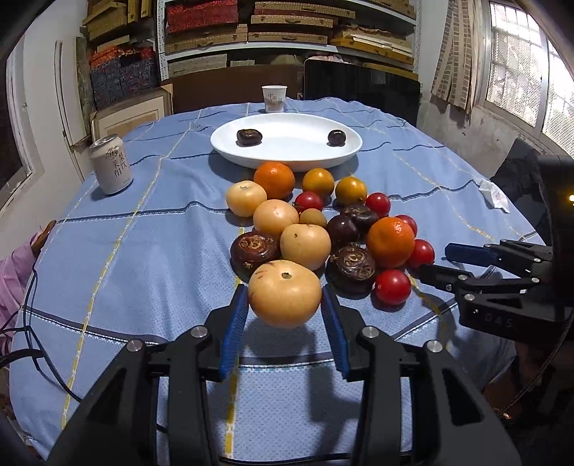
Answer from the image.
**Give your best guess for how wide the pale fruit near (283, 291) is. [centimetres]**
3.9 centimetres

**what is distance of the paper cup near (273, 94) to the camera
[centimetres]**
52.7 centimetres

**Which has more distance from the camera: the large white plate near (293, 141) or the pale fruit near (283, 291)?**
the large white plate

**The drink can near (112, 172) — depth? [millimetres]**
255 millimetres

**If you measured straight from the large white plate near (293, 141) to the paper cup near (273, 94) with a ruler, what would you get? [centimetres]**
26.8 centimetres

